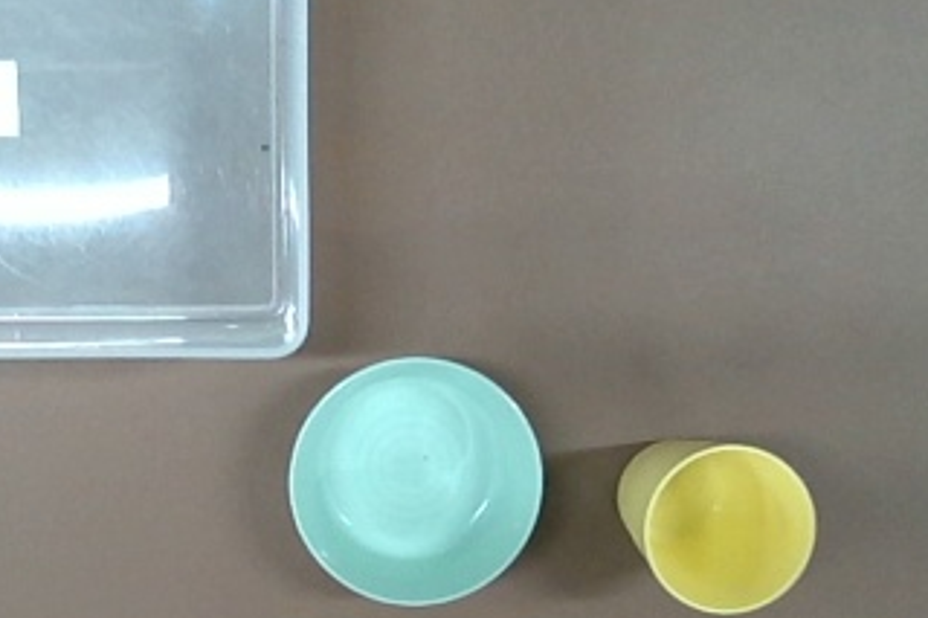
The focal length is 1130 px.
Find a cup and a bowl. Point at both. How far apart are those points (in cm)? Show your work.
Cup: at (717, 515), depth ≈ 56.1 cm
Bowl: at (413, 471), depth ≈ 57.5 cm
Offset across the image ≈ 15.3 cm
Depth offset = 57.5 − 56.1 = 1.4 cm
Total distance = √(offset across the image² + depth offset²) = √(15.3² + 1.4²) = 15.4 cm
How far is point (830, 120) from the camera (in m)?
0.547
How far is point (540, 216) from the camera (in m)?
0.554
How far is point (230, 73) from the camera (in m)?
0.542
